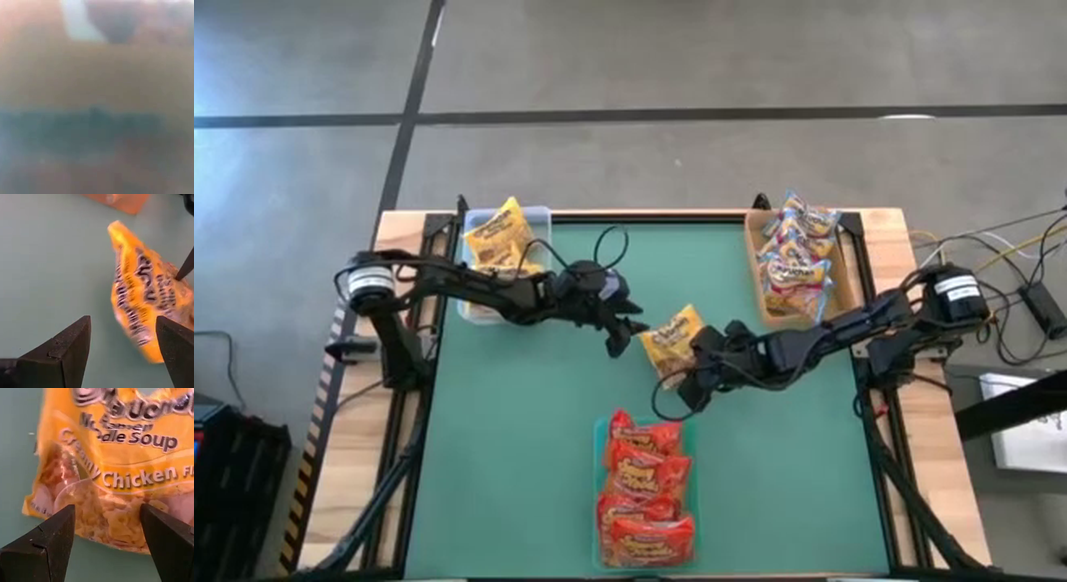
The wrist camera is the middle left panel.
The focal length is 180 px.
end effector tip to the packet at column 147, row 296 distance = 0.043 m
